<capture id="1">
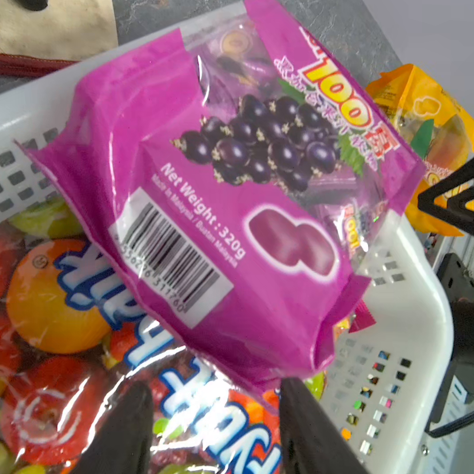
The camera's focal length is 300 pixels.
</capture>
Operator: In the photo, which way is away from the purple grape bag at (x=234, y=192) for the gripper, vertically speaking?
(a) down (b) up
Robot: a
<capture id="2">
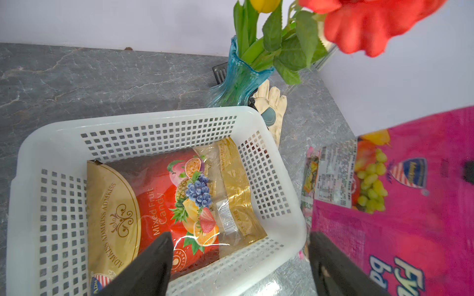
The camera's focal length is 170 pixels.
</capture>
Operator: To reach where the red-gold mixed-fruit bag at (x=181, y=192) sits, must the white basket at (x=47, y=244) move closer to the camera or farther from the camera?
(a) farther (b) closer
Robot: a
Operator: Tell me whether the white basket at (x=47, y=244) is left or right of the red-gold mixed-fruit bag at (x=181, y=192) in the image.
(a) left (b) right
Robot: a
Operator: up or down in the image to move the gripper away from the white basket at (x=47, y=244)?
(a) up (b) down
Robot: a
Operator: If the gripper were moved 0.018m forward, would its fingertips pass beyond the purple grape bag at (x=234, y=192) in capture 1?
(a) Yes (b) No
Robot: b
